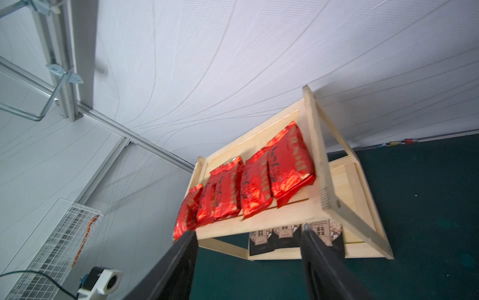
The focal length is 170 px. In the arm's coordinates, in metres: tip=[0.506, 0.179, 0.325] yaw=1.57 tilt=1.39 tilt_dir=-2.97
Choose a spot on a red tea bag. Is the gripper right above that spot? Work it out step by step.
Red tea bag: pixel (290, 163)
Where the gripper would land: below the picture
Gap right in the picture ≈ 0.014 m
Gap up in the picture ≈ 0.093 m
Picture right, in the arm's axes = (cos(yaw), sin(yaw)) = (cos(1.57), sin(1.57)) = (0.001, 1.000)
Picture up, in the arm's axes = (-sin(yaw), cos(yaw)) = (-1.000, 0.001)
Move = gap right · picture right + gap up · picture up = 0.014 · (0.001, 1.000) + 0.093 · (-1.000, 0.001) = (-0.093, 0.014) m
Target = tip + move = (0.506, 0.179) + (-0.093, 0.014) = (0.413, 0.193) m
Distance to move = √((-0.093)² + 0.014²) = 0.094 m
Lined up (within 0.02 m)? 0.094 ≥ 0.02, so no
